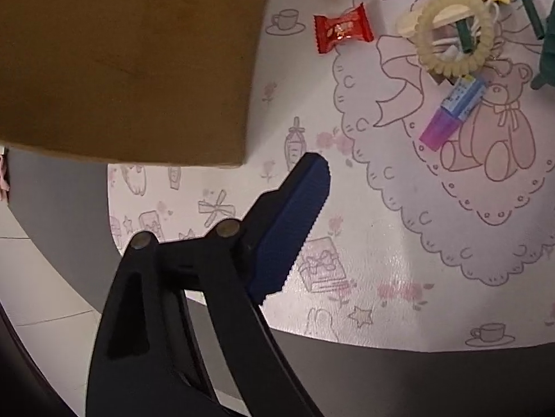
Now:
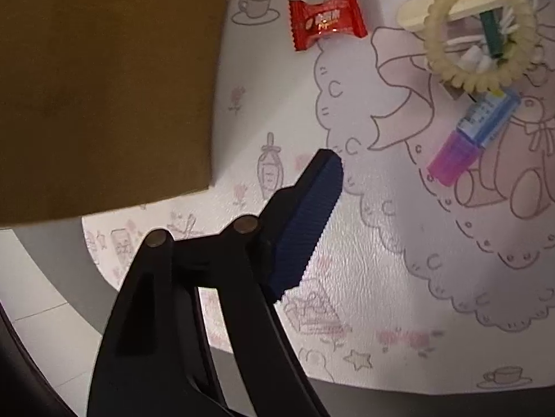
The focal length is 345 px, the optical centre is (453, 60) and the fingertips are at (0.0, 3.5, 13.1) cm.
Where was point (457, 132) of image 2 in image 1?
[440, 109]
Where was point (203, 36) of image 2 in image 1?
[245, 41]
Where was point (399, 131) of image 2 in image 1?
[397, 112]
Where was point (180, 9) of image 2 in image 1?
[230, 18]
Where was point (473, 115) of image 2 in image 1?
[451, 95]
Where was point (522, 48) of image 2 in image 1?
[483, 43]
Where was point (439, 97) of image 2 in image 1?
[428, 85]
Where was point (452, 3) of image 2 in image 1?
[434, 14]
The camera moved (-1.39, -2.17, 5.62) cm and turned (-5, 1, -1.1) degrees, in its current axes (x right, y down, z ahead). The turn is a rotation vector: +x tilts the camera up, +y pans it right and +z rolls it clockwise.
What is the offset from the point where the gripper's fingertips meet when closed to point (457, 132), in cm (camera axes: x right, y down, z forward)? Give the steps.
In image 1: (440, 109)
Lens distortion: small
Corrected for the turn = (440, 109) rotated by (5, -1, 1.1) degrees = (433, 78)
Parallax in y = 78 - 132 = -54 px
Pixels from centre = 78 - 60 = 18 px
Depth = (focal length * move down - pixels from centre * move ahead) / parallax = (345 * (-2.17) - 18 * 5.62) / (-54) = (-748.65 - 101.16) / (-54) = -849.81 / (-54) = 15.7 cm
Right of the camera = (x - centre x) * depth / focal length = (457 - 453) * 15.7 / 345 = 0.2 cm
Down from the camera = (y - centre y) * depth / focal length = (132 - 60) * 15.7 / 345 = 3.3 cm
From the fingertips = (right, down, depth) - fingertips = (0.2, 3.3, 15.7) - (0.0, 3.5, 13.1) = (0.2, -0.2, 2.6) cm
Between the fingers? no
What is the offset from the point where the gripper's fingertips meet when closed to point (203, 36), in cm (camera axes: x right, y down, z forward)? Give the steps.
In image 1: (245, 41)
Lens distortion: too large to triangulate
Estimated depth ≈ 15.7 cm
Right of the camera ≈ -14.1 cm
Down from the camera ≈ -1.4 cm
From the fingertips = (right, down, depth) - fingertips = (-14.1, -1.4, 15.7) - (0.0, 3.5, 13.1) = (-14.1, -4.9, 2.6) cm
Between the fingers? no
